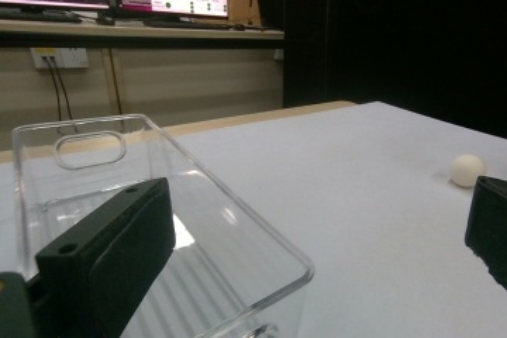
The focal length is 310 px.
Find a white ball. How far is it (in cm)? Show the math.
Position in the image: (468, 168)
Edge pixels: (454, 182), (479, 157)
Apparent span = √((479 − 454)² + (182 − 157)²) = 35 px
Real span ≈ 4.0 cm
Depth = focal length × real span ÷ apparent span = 310 × 4.0 ÷ 35 = 35.4 cm
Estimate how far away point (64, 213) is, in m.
0.27
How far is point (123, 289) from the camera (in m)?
0.06
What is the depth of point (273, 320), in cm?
13.2
